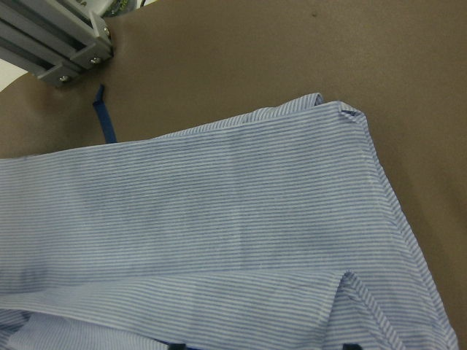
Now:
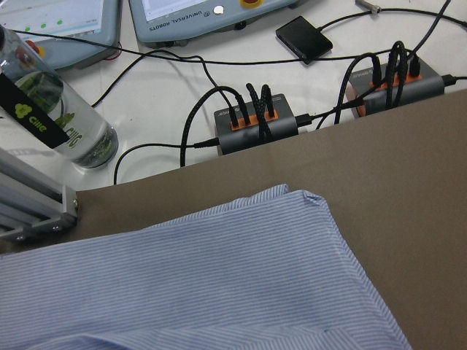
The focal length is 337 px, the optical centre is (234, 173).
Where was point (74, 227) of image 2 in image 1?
[112, 58]
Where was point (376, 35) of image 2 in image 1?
out of view
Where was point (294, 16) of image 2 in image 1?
out of view
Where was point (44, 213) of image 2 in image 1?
[78, 38]
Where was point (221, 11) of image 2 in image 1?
out of view
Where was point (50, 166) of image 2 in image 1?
hidden
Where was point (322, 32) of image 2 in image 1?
out of view
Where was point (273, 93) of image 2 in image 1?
out of view
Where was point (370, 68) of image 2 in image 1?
out of view
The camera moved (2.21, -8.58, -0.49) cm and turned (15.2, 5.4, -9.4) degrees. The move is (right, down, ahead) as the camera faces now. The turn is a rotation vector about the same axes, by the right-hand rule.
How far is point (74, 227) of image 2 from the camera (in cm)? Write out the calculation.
Match in image 1: (112, 58)
Lens distortion: small
With the camera's turn undone = (112, 58) rotated by (-15.2, -5.4, 9.4) degrees = (96, 129)
Disparity in y = 129 - 227 = -98 px
Pixels from centre = 129 - 173 = -44 px
Depth = (focal length · move down - pixels from centre · move ahead) / disparity = (337 · (-8.58) - (-44) · (-0.49)) / (-98) = (-2891.46 - 21.56) / (-98) = -2913.02 / (-98) = 29.7 cm
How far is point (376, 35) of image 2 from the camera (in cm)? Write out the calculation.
Match in image 1: out of view, so can't triangulate
Depth ≈ 47.0 cm
